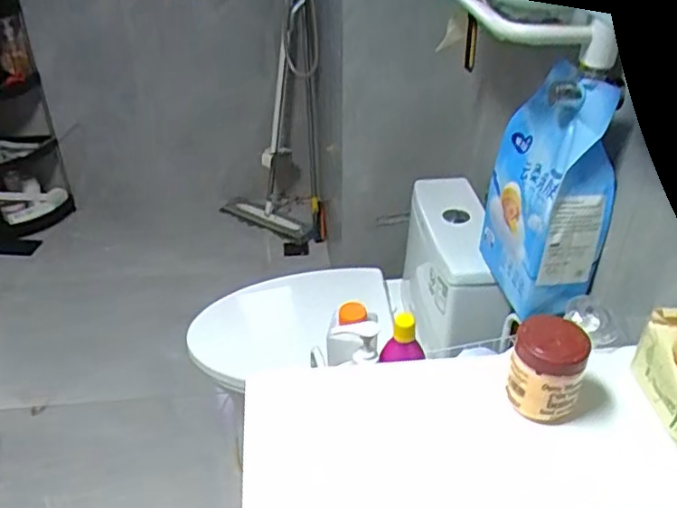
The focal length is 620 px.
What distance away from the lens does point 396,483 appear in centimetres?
64.5

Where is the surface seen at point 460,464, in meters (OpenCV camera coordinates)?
(0.130, 0.224, 0.660)

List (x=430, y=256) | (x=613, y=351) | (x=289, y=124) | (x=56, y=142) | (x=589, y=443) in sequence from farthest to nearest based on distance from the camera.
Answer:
(x=56, y=142) → (x=289, y=124) → (x=430, y=256) → (x=613, y=351) → (x=589, y=443)

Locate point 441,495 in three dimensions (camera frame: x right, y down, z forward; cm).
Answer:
(10.7, 25.2, 64.5)

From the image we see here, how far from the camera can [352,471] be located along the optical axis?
64.2 centimetres

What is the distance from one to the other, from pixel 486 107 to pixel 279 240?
1150 mm

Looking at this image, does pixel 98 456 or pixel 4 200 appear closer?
pixel 98 456

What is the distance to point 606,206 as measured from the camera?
0.88 metres

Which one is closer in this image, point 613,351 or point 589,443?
point 589,443

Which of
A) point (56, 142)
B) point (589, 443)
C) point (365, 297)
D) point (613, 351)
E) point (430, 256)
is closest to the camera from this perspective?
point (589, 443)

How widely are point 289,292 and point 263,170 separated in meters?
0.97

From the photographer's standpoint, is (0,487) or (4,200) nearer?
(0,487)

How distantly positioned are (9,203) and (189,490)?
1.59 m

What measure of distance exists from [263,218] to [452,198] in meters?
1.40

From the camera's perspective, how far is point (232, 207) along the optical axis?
2.56 meters

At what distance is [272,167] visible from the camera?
7.870 ft

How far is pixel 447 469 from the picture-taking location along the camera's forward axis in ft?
2.15

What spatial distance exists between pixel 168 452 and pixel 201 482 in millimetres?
117

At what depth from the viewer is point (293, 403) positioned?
2.121ft

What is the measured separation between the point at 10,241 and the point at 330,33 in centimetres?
150.5

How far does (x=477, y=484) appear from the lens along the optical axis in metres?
0.65

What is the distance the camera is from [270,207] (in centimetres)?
255.0

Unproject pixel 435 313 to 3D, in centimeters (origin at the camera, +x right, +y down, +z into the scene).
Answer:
(19.6, 12.0, 125.7)
